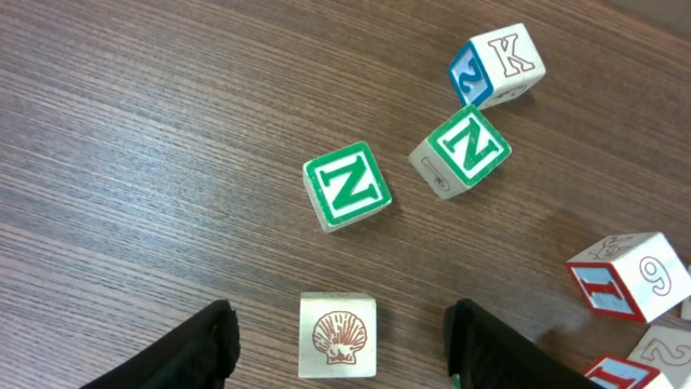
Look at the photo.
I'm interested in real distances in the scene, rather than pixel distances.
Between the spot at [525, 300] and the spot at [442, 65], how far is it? 133 mm
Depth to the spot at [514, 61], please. 167 mm
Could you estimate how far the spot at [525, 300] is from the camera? 176 mm
